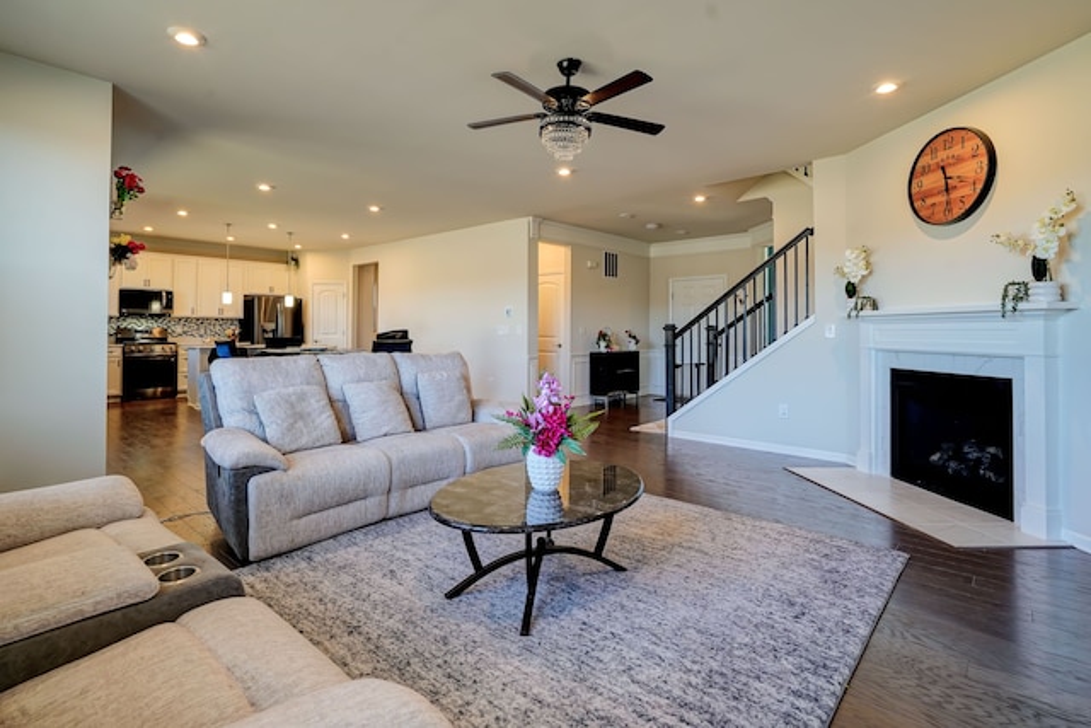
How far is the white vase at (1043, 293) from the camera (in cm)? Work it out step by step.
Edges: (1028, 292), (1062, 291)
Actual size ≈ 19.3 cm
Apparent size = √((1062 − 1028)² + (292 − 291)²) = 34 px
Focal length ≈ 530 px
Distance = focal length × actual size ÷ apparent size = 530 × 19.3 ÷ 34 = 300.9 cm
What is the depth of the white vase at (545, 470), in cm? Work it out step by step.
Edges: (530, 448), (556, 489)
Actual size ≈ 21.7 cm
Apparent size = √((556 − 530)² + (489 − 448)²) = 49 px
Distance = focal length × actual size ÷ apparent size = 530 × 21.7 ÷ 49 = 234.7 cm
